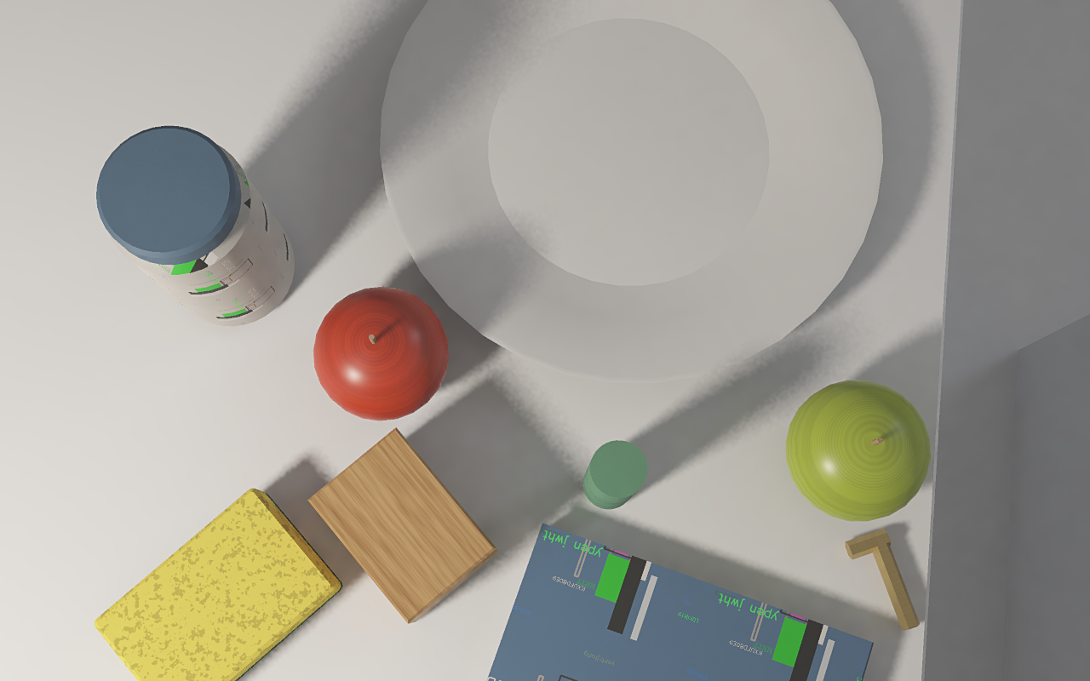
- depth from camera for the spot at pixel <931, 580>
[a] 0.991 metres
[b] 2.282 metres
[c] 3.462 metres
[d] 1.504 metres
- d
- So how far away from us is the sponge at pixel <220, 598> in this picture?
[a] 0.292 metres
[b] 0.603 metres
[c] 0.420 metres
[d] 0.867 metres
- b
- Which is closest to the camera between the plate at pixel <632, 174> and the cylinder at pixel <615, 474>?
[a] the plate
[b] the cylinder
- b
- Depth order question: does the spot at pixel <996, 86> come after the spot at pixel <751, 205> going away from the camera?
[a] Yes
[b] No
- a
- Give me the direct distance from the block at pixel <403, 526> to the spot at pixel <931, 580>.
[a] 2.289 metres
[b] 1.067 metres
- b
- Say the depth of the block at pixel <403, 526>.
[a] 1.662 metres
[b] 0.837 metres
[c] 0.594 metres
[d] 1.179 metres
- c
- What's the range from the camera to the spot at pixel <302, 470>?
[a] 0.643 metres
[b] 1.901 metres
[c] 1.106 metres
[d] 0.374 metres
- a
